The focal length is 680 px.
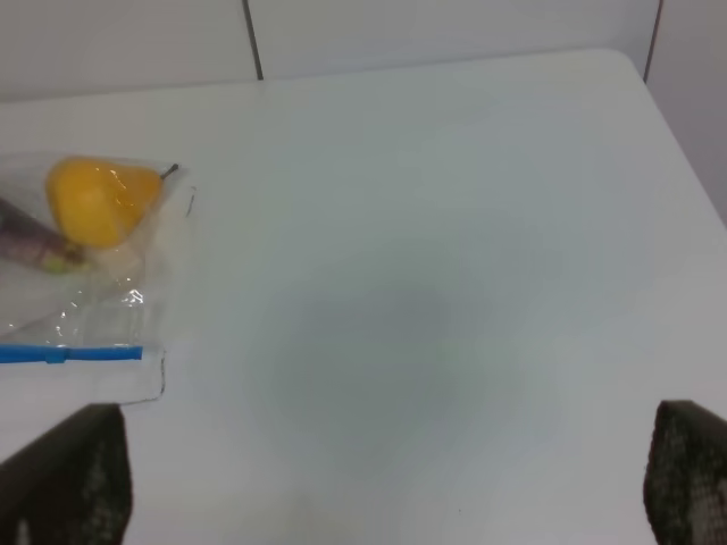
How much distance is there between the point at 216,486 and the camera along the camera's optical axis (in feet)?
1.330

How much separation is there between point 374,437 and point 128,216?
27.4cm

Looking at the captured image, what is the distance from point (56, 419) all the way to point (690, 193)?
48.6cm

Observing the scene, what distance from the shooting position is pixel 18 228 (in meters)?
0.549

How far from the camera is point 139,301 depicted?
512 millimetres

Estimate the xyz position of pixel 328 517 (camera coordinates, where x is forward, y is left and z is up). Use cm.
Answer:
(38.6, 1.8, -13.5)

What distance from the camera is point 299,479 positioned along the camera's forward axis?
403 mm

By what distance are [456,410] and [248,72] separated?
44.6 cm

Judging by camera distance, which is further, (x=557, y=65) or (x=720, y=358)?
(x=557, y=65)

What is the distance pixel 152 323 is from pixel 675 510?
0.436 m

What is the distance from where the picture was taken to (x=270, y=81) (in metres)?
0.705

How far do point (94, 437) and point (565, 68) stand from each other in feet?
2.132

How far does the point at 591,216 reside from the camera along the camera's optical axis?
527 millimetres

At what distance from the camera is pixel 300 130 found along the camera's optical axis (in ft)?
2.101

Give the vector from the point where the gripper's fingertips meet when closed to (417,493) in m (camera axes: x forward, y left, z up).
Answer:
(0.271, -0.027, -0.092)

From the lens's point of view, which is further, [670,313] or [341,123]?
[341,123]

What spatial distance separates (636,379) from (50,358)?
365 millimetres

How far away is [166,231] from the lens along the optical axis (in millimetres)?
563

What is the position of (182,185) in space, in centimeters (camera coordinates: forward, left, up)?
(60.1, 15.6, 8.0)

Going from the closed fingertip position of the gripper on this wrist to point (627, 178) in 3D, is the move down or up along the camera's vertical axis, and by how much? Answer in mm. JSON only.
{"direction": "up", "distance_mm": 109}

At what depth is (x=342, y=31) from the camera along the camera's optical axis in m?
0.678

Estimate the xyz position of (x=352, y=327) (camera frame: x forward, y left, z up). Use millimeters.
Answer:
(475, 6, -35)

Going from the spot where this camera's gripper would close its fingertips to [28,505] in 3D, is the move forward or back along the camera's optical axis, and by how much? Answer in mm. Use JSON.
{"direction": "back", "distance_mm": 31}

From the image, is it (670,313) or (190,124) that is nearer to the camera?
(670,313)

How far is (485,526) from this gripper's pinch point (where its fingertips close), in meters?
0.282
